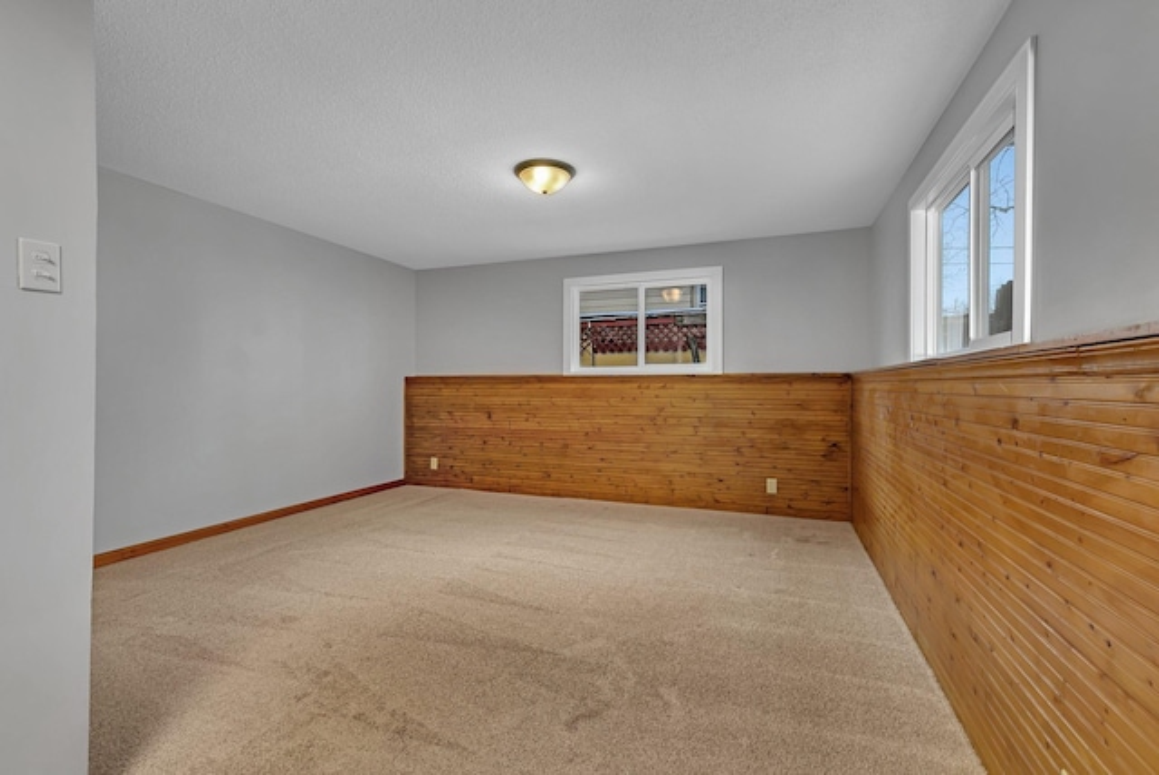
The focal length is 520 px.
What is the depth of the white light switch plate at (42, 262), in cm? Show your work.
Endpoints: (40, 240), (40, 292)
Physical size ≈ 12.2 cm
Size in the image = 292 - 240 = 52 px
Depth = focal length * physical size / size in the image = 520 * 12.2 / 52 = 122.0 cm
